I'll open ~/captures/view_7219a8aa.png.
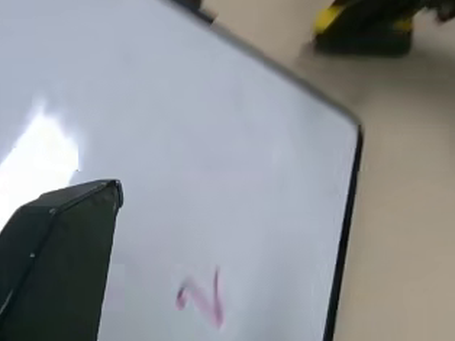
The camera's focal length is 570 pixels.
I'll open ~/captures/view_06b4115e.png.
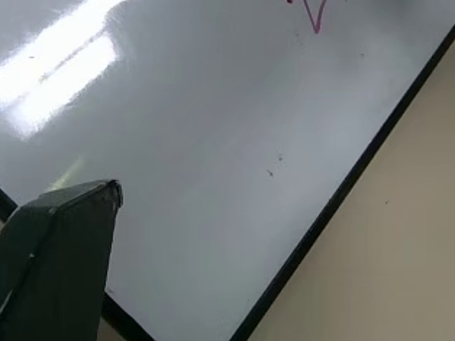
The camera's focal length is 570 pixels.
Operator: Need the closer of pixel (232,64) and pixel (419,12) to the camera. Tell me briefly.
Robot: Pixel (232,64), it seems.
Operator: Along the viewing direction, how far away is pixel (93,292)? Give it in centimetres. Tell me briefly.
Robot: 9.3 cm from the camera.
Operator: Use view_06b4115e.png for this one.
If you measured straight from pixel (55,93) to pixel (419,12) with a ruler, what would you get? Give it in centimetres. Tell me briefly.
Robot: About 16.7 cm apart.
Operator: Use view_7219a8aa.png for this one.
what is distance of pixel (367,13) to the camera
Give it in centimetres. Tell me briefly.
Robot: Looks like 36.8 cm.
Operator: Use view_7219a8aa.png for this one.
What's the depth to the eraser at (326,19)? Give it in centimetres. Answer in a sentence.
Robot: It's roughly 38.8 cm from the lens.
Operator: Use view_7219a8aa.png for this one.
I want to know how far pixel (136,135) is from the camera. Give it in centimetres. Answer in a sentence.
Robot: The camera is 24.8 cm from pixel (136,135).
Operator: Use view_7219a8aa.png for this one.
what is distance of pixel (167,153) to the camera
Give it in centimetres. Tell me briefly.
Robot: Roughly 25.1 cm from the viewpoint.
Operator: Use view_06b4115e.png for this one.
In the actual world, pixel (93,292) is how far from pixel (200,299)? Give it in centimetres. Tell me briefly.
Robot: Best guess: 8.3 cm.
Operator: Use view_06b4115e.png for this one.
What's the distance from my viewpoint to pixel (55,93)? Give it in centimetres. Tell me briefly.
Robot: 16.1 cm.
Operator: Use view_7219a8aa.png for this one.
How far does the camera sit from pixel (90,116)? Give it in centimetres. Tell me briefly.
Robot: 24.1 cm.
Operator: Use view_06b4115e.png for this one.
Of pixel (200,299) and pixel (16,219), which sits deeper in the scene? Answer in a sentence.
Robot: Pixel (200,299) is deeper.
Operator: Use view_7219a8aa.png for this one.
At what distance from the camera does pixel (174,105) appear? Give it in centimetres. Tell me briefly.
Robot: 26.9 cm from the camera.
